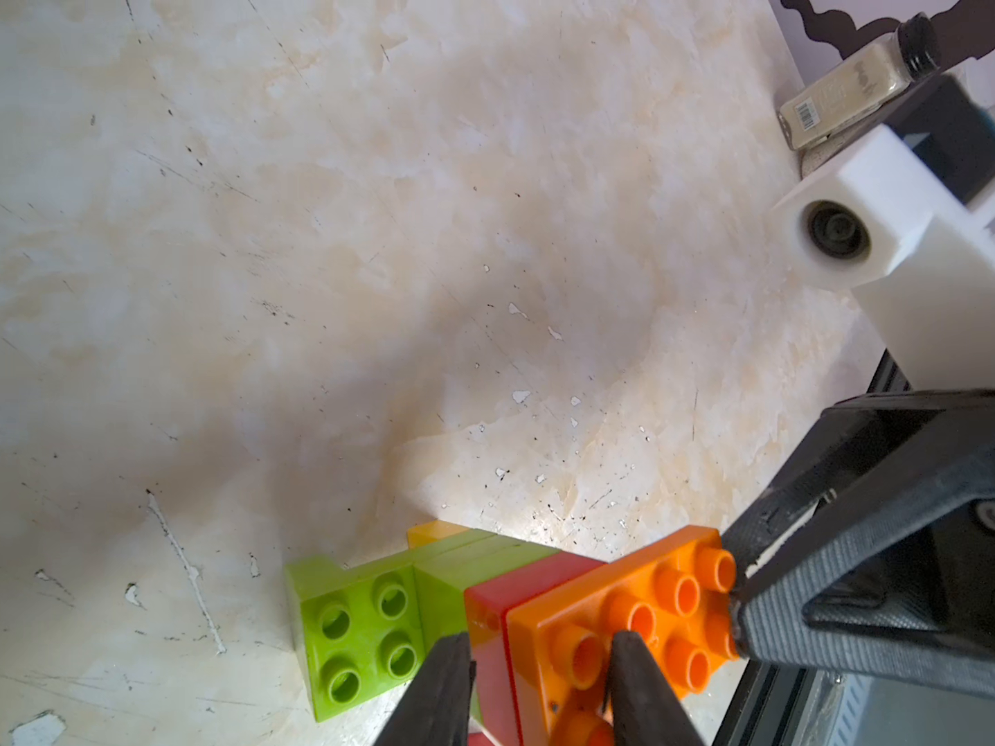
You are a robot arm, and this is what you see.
**Question:** The gripper must shift which way to line up with the orange brick seen at (657, 593), left or right?
**Answer:** Right.

**Question:** What distance is the orange brick seen at (657, 593) from the camera at?
**Answer:** Around 107 mm.

